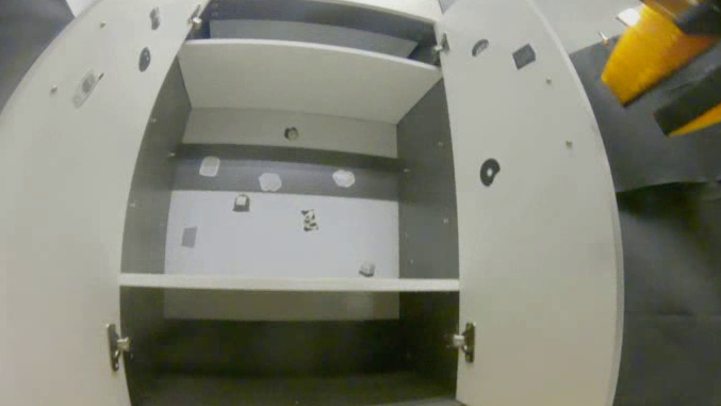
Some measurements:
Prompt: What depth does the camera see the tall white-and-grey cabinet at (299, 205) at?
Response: 27.9 inches

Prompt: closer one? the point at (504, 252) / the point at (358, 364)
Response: The point at (504, 252)

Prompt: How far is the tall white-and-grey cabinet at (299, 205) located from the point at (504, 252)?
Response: 17.6 inches

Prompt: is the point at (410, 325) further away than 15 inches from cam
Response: Yes

